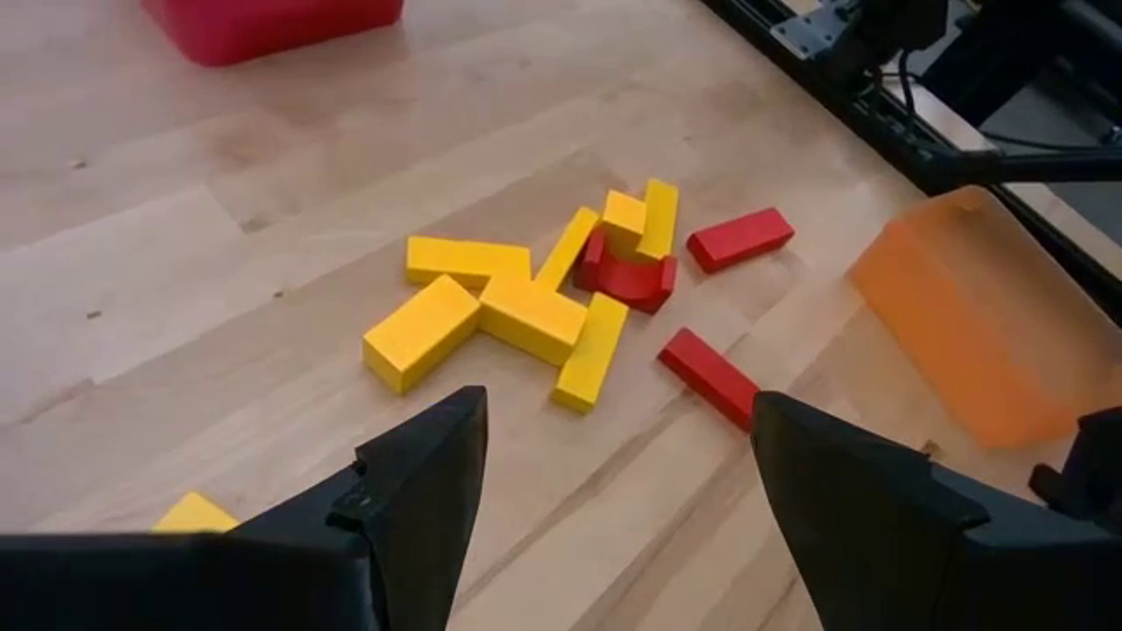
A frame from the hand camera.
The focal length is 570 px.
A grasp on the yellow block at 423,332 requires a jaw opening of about 3.5cm.
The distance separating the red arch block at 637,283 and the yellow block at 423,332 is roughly 15.0cm.
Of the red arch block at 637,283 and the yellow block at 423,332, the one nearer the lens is the yellow block.
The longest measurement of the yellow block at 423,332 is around 6.5cm.
